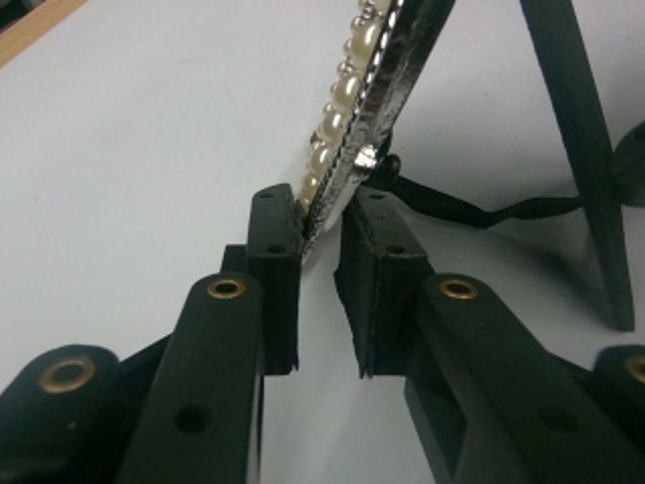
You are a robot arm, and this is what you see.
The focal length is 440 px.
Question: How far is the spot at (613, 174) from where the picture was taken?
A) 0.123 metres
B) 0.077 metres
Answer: A) 0.123 metres

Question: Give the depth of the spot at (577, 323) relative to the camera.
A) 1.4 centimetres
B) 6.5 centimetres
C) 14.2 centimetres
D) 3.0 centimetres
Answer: C) 14.2 centimetres

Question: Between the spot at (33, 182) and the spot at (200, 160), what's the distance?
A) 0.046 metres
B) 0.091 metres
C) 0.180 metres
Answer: B) 0.091 metres

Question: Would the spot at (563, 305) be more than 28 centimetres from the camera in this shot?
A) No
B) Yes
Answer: A) No

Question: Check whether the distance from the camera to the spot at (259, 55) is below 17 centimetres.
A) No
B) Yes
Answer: A) No

